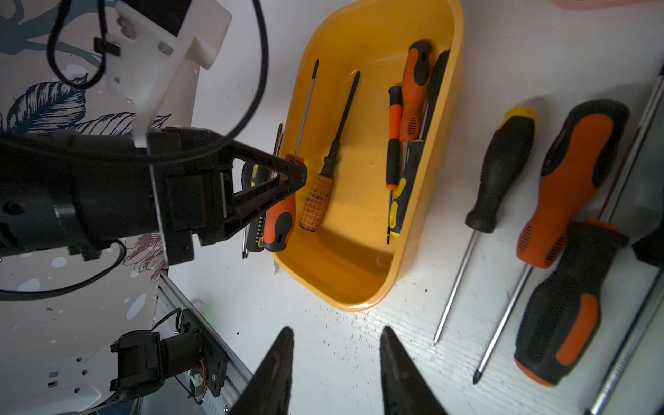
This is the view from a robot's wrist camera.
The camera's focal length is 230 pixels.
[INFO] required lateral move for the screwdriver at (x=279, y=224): Left.
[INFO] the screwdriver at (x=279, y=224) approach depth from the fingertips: 118 mm.
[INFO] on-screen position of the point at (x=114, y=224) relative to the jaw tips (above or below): Above.
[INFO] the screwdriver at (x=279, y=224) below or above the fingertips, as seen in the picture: Above.
